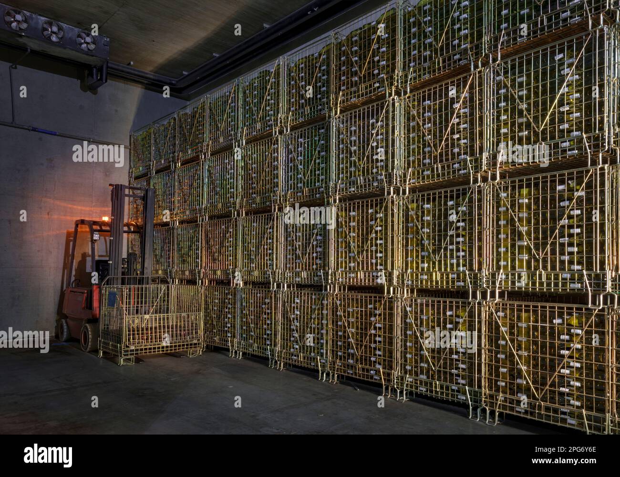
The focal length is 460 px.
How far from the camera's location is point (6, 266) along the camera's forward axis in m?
13.2

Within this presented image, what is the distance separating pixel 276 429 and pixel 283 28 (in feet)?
33.1

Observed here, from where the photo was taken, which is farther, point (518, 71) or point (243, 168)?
point (243, 168)

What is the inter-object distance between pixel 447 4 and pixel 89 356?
10.7 m

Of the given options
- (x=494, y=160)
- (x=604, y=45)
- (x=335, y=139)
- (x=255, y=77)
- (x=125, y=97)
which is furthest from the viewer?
(x=125, y=97)

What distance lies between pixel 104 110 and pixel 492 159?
13359 mm

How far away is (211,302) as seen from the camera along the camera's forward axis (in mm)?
12367

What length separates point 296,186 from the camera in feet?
33.5

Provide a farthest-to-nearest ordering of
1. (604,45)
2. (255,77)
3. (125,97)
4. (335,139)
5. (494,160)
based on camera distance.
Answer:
(125,97)
(255,77)
(335,139)
(494,160)
(604,45)

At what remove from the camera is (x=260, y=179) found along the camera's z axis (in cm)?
1122

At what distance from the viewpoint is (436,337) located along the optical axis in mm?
7180

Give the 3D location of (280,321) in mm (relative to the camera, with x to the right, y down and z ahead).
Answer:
(-652, 1820, 10148)

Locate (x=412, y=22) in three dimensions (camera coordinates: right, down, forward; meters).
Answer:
(1.76, -3.70, 7.95)

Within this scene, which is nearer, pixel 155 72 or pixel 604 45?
pixel 604 45

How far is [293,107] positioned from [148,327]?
20.2 feet

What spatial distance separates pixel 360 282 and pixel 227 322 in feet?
15.0

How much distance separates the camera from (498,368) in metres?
6.51

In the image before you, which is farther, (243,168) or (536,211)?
(243,168)

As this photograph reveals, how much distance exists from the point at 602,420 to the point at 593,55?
4476mm

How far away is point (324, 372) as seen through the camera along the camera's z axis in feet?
29.8

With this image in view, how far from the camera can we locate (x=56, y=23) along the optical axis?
12.9 metres

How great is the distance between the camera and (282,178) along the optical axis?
10.5m

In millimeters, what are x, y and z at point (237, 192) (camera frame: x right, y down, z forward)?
(-1856, -1174, 11844)
